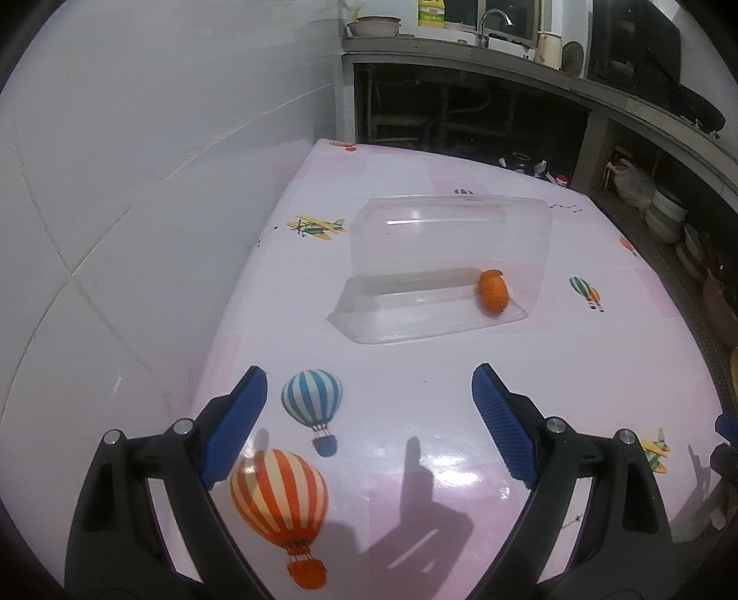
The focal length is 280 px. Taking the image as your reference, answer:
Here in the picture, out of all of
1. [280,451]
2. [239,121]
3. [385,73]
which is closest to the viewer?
[280,451]

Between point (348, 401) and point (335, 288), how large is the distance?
0.349ft

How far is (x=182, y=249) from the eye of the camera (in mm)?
199

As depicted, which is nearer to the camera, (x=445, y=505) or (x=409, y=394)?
(x=445, y=505)

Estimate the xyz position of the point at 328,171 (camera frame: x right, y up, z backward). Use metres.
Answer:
(-0.072, 0.203, -0.435)

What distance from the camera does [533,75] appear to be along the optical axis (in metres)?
0.72

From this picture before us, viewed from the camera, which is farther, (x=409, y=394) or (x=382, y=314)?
(x=382, y=314)

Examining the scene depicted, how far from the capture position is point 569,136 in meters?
1.01

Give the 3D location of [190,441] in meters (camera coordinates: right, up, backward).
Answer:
(-0.051, -0.041, -0.059)

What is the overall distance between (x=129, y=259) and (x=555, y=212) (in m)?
0.53

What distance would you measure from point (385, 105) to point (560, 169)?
972 millimetres

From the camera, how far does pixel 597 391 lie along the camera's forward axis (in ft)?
0.56

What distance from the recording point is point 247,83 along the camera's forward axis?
0.818 feet

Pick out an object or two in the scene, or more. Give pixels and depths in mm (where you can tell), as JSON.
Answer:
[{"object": "pink table", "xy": [415, 369], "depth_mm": 198}, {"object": "clear plastic clamshell box", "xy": [443, 273]}]

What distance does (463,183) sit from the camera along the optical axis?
41.7 cm

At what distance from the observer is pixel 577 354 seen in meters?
0.20

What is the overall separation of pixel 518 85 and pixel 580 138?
373 millimetres

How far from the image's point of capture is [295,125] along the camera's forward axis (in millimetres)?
458
